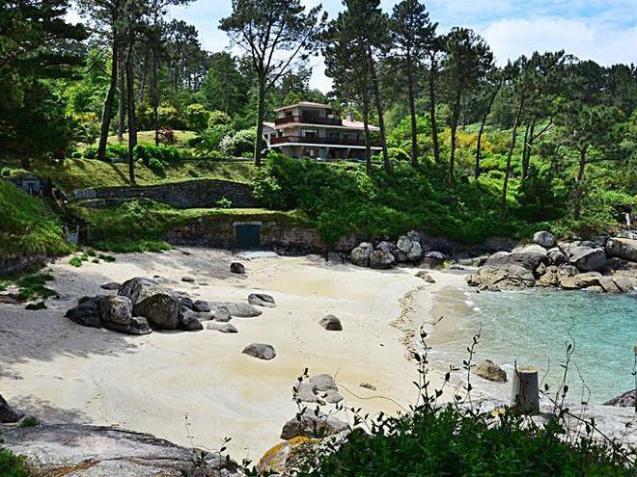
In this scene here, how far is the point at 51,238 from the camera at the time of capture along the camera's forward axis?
83.1 feet

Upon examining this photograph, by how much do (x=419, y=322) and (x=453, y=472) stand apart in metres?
19.1

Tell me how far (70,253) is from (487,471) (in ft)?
85.0

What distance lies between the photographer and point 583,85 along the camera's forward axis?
48.0 metres

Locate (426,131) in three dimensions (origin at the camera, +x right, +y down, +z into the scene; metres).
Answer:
(12.78, -12.72, 63.40)

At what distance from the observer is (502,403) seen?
8.40 metres

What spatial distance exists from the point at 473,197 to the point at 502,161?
16643 mm

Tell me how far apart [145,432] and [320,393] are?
489cm

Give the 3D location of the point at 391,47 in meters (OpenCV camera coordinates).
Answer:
(5.85, -15.32, 42.87)

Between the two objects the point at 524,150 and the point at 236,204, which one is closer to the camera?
the point at 236,204

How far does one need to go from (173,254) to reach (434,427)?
2733cm

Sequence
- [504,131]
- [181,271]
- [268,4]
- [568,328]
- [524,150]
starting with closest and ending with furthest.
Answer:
[568,328] → [181,271] → [268,4] → [524,150] → [504,131]

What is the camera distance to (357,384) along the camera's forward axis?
15448mm

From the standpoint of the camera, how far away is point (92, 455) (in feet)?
24.8

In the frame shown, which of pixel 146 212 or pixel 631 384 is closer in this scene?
pixel 631 384

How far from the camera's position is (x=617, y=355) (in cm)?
1988

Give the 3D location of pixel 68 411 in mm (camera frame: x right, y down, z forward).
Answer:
(-5316, 3688, 11444)

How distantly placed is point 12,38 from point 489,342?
1863 cm

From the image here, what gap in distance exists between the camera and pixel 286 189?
128 feet

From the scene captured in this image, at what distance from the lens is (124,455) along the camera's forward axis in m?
7.58

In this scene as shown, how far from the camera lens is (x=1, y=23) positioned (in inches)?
518

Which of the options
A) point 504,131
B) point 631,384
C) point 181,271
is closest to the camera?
point 631,384

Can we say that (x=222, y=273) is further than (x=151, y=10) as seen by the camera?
No
